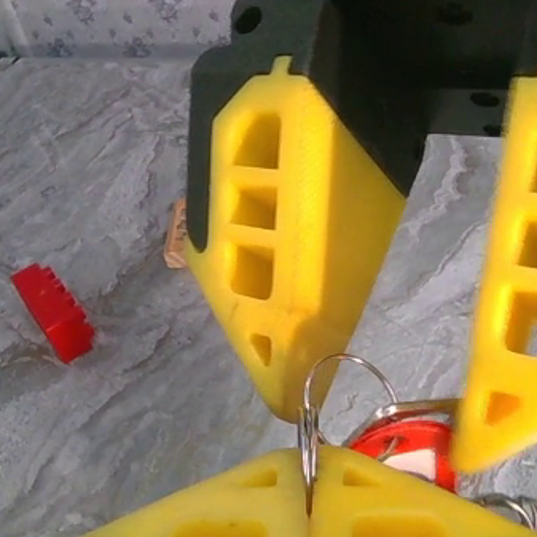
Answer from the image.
[request] Give the 3D distance separating the red block near (53,313) and the red-headed key near (403,445).
[reply] Around 313 millimetres
[request] Checking: how far is the red block from my camera right now?
[reply] Around 366 millimetres
[request] Determine the physical width of the red block.
[reply] Around 26 millimetres
[request] how far away is the red-headed key from the camera in this shot
[reply] Around 97 millimetres
